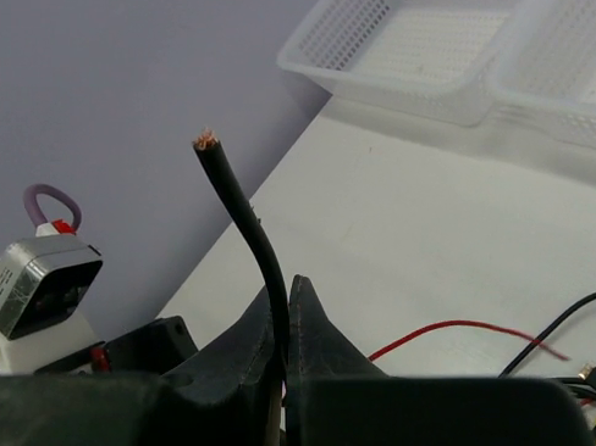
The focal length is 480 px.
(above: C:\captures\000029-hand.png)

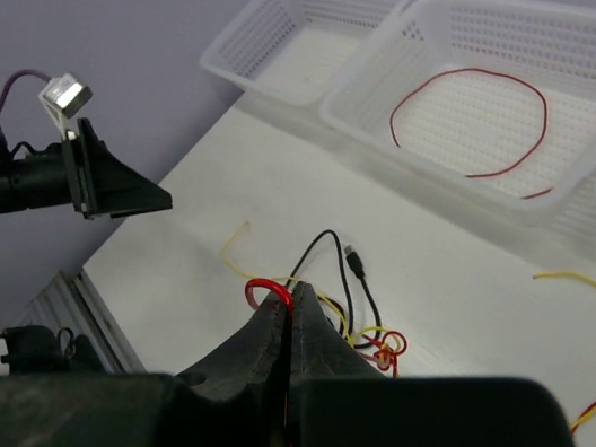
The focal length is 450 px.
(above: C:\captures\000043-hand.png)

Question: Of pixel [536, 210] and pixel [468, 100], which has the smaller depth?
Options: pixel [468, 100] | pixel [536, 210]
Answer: pixel [536, 210]

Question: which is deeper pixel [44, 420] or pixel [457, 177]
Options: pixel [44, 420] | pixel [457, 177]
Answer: pixel [457, 177]

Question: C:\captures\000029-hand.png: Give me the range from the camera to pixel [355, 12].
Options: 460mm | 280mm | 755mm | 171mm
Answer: 755mm

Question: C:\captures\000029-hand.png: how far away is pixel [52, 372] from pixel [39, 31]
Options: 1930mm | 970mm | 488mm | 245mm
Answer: 488mm

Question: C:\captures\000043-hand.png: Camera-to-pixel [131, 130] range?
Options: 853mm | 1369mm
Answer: 853mm

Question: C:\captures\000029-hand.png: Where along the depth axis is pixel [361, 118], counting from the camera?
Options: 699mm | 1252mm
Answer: 699mm

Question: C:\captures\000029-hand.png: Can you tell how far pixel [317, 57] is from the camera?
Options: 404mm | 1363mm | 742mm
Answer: 742mm

